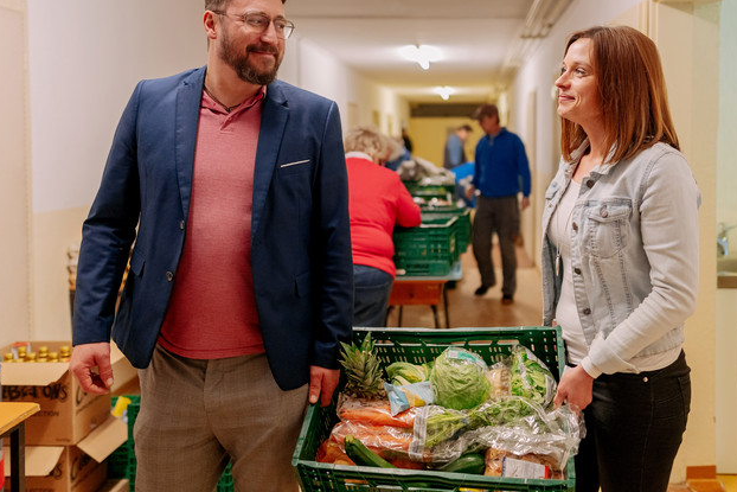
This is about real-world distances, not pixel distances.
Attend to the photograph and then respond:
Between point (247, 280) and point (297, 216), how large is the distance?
18 centimetres

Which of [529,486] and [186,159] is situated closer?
[529,486]

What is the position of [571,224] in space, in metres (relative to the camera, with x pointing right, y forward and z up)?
(0.45, 1.74, 0.05)

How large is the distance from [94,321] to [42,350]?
150 cm

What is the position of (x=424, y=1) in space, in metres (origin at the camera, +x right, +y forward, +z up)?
(0.50, 6.95, 2.19)

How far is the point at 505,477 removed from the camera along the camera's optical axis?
4.56 feet

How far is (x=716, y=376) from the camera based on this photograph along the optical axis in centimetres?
328

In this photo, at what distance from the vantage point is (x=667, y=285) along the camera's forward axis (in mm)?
1560

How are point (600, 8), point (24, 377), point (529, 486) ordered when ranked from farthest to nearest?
point (600, 8) → point (24, 377) → point (529, 486)

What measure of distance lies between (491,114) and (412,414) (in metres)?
5.75

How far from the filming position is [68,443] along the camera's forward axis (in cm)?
293

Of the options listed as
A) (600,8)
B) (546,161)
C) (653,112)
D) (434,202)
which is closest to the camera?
(653,112)

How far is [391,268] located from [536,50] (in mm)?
6411

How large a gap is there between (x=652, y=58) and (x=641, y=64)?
0.03 m

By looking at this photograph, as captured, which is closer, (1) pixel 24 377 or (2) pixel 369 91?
(1) pixel 24 377

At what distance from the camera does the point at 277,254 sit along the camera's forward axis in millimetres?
1720

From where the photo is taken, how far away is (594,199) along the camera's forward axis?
169 cm

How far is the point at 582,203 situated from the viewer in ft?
5.63

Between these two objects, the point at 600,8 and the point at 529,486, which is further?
the point at 600,8

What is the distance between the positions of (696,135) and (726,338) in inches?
33.3

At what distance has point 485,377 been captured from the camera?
163 centimetres

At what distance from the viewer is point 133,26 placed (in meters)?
4.71

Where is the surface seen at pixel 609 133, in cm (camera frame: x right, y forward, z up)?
(52, 168, 24)
